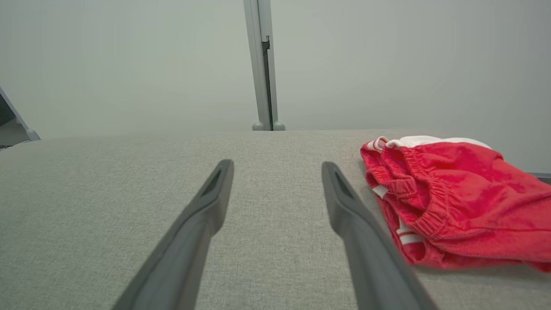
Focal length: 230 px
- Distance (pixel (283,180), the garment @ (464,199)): 7.6 inches.
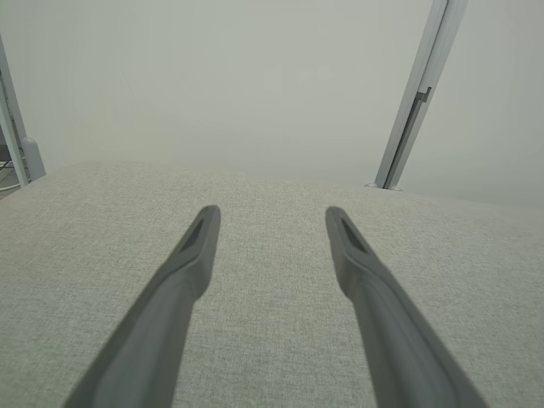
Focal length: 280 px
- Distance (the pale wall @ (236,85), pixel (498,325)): 25.6 inches.
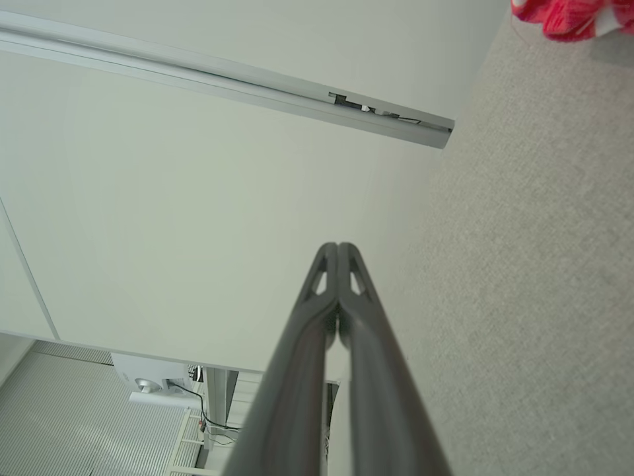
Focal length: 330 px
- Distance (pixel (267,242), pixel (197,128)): 12.6 inches.
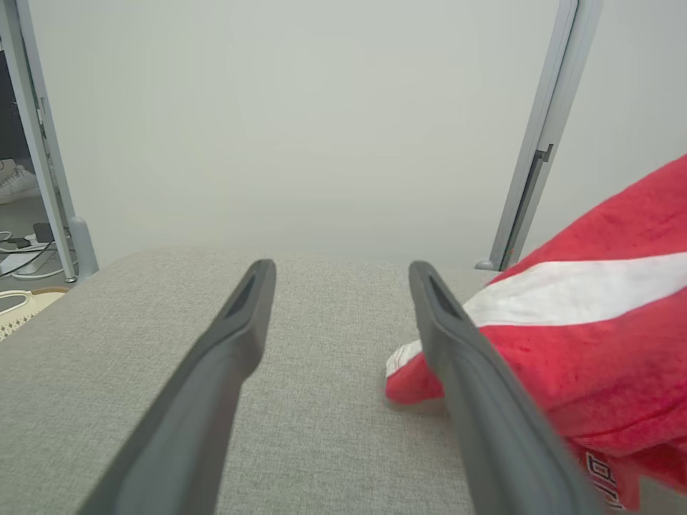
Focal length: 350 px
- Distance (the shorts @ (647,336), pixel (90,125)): 38.5 inches.
